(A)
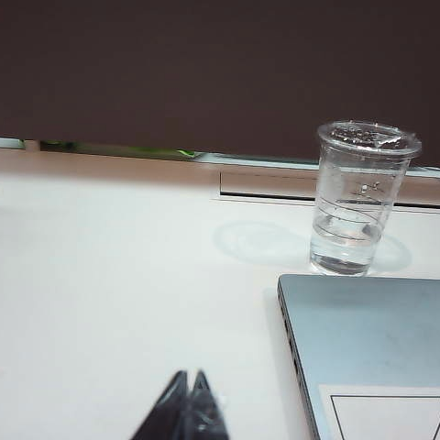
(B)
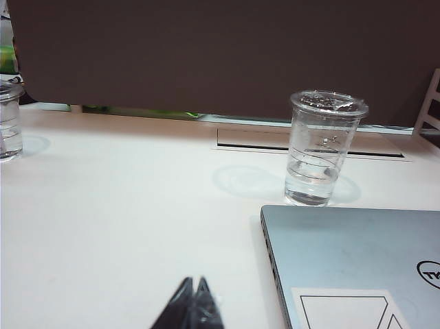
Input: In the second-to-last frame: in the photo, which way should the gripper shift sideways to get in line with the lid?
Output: Right.
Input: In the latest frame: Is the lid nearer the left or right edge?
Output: Right.
